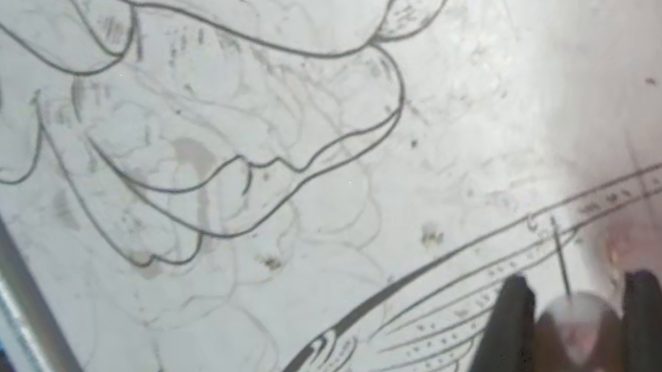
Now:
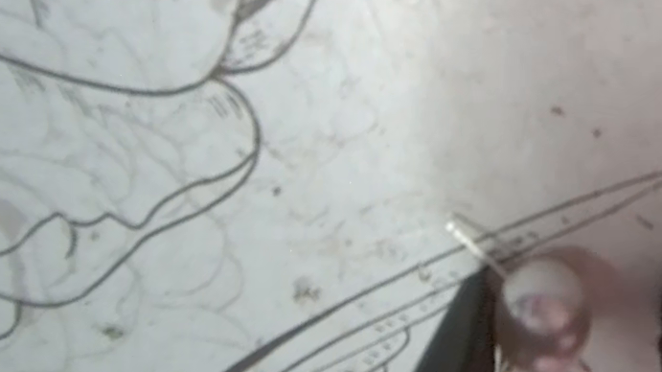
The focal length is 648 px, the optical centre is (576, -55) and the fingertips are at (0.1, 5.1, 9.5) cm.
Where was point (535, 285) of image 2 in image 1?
[627, 242]
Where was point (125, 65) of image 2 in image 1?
[303, 32]
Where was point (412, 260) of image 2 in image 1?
[522, 211]
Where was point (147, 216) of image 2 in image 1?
[308, 161]
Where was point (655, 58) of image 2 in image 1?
out of view
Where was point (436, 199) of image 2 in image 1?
[545, 157]
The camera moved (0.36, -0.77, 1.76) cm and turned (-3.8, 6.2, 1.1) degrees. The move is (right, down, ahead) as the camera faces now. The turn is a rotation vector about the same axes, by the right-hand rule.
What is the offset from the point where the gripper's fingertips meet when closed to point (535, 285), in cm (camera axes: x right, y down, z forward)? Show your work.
Same point in image 1: (627, 242)
Lens distortion: small
Corrected for the turn = (627, 242) rotated by (3.8, -6.2, -1.1) degrees = (561, 190)
Parallax in y = 190 − 285 = -95 px
Pixels from centre = 190 − (-55) = 245 px
Depth = (focal length × move down − pixels from centre × move ahead) ÷ parallax = (648 × (-0.77) − 245 × 1.76) ÷ (-95) = (-498.96 − 431.2) ÷ (-95) = -930.16 ÷ (-95) = 9.8 cm
Right of the camera ≈ -0.6 cm
Down from the camera ≈ 4.8 cm
From the fingertips = (right, down, depth) − fingertips = (-0.6, 4.8, 9.8) − (0.1, 5.1, 9.5) = (-0.7, -0.3, 0.3) cm
Between the fingers? yes
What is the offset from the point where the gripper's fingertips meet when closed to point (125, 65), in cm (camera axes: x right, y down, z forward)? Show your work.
Same point in image 1: (303, 32)
Lens distortion: small
Corrected for the turn = (303, 32) rotated by (3.8, -6.2, -1.1) degrees = (220, -2)
Parallax in x = 220 − 125 = 95 px
Pixels from centre = 220 − 576 = -356 px
Depth = (focal length × move right − pixels from centre × move ahead) ÷ parallax = (648 × 0.36 − (-356) × 1.76) ÷ 95 = (233.28 − (-626.56)) ÷ 95 = 859.84 ÷ 95 = 9.1 cm
Right of the camera = (x − centre x) × depth ÷ focal length = (125 − 576) × 9.1 ÷ 648 = -6.3 cm
Down from the camera = (y − centre y) × depth ÷ focal length = (65 − (-55)) × 9.1 ÷ 648 = 1.7 cm
From the fingertips = (right, down, depth) − fingertips = (-6.3, 1.7, 9.1) − (0.1, 5.1, 9.5) = (-6.4, -3.4, -0.4) cm
Between the fingers? no
